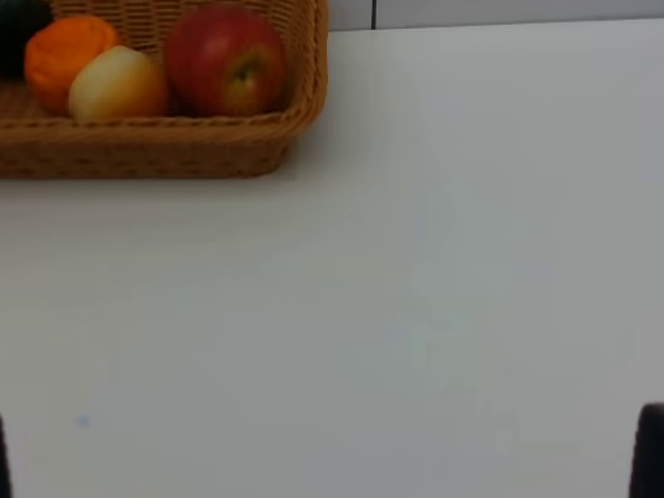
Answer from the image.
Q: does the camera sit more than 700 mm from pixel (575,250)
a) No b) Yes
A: a
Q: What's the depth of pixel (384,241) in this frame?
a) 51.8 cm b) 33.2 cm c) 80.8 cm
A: a
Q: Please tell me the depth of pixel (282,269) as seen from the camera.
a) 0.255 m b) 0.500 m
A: b
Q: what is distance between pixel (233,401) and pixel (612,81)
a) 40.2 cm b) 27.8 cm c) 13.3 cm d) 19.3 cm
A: a
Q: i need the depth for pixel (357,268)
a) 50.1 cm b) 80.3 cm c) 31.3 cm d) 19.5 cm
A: a
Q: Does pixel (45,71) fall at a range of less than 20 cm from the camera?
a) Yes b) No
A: b
